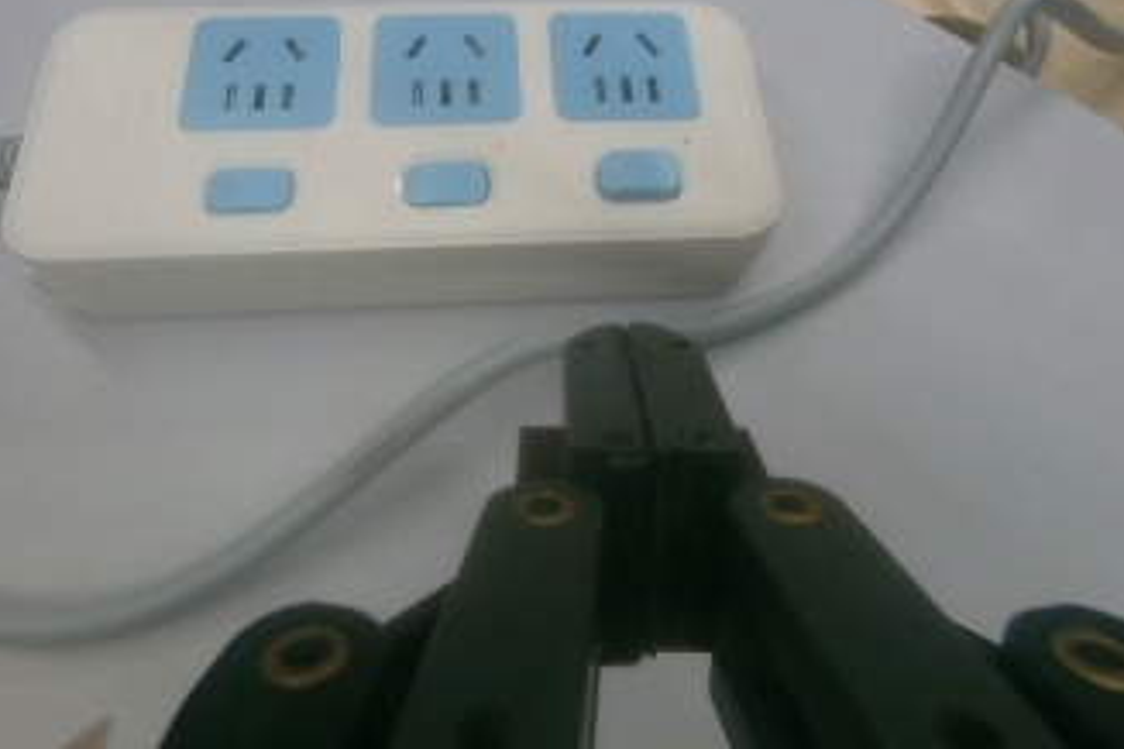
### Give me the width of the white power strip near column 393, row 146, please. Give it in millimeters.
Close to 73 mm.

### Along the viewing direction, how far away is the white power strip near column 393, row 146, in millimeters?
About 166 mm from the camera.

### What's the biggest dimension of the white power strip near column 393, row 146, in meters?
I'd guess 0.166 m.

